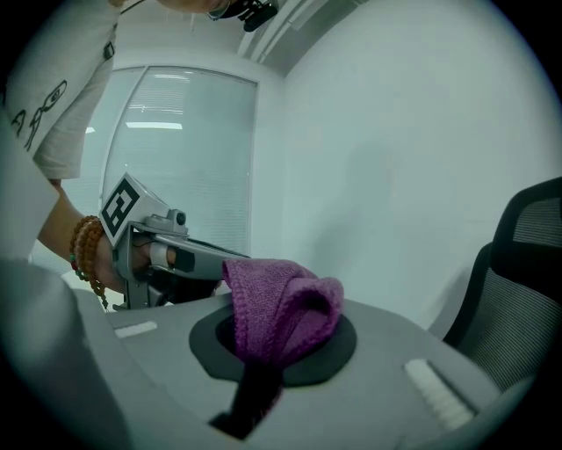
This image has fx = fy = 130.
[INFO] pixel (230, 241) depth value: 1.073 meters
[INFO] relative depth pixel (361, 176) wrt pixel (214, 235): -0.374 meters
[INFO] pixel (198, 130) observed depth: 0.871 meters
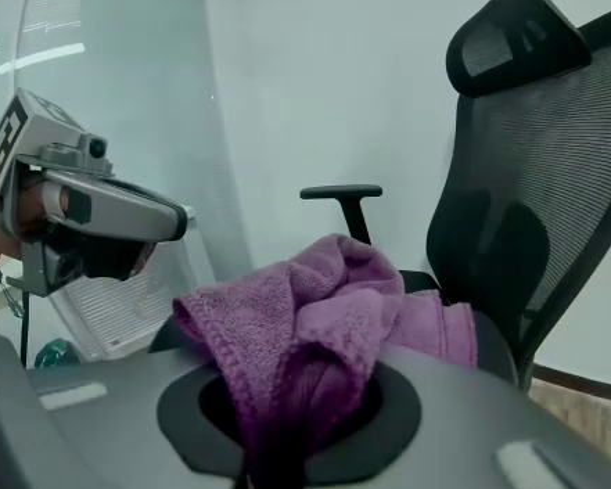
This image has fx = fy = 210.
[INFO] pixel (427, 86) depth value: 0.623 meters
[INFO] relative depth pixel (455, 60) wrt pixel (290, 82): -0.786 meters
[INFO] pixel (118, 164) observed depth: 0.876 meters
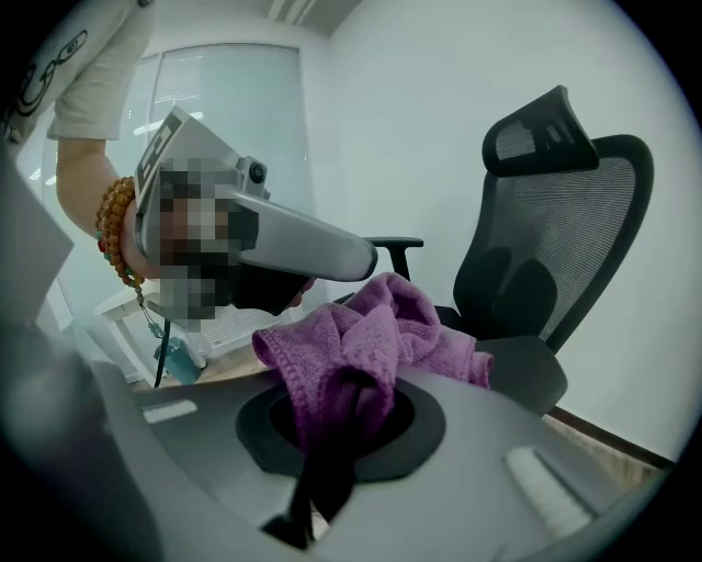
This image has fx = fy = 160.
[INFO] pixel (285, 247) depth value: 0.067 meters
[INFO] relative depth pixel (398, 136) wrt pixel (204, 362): -0.172 meters
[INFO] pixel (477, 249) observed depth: 0.409 meters
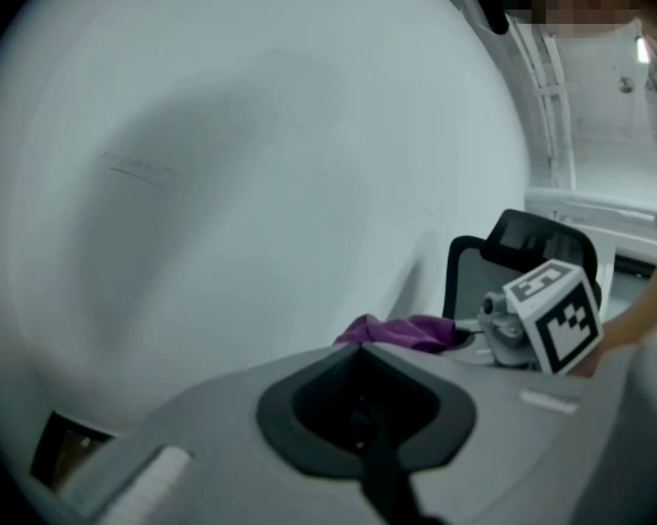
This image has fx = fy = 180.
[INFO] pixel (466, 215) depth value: 0.755 meters
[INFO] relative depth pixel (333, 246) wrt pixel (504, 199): -0.566 meters
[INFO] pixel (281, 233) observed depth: 0.383 meters
